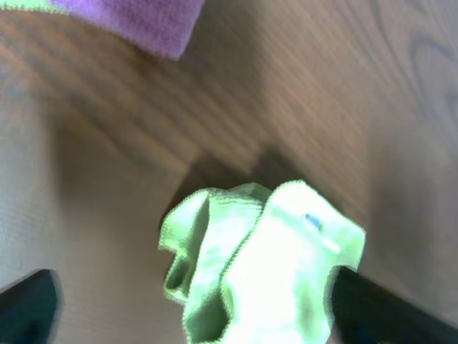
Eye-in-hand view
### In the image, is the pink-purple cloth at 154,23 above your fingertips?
Yes.

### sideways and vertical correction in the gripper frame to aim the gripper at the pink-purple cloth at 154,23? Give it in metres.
0.016 m to the left, then 0.071 m up.

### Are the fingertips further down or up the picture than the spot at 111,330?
Up.

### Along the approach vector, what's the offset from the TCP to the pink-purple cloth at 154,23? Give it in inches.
3.9 in.

